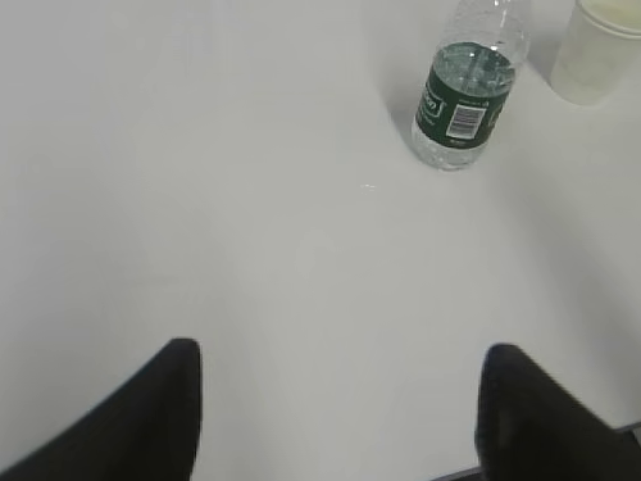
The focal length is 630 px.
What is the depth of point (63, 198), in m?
0.410
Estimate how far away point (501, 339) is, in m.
0.384
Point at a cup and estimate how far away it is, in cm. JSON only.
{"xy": [616, 17], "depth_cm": 48.2}
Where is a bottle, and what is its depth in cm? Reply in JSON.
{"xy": [485, 42], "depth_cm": 38.2}
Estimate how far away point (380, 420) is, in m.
0.345
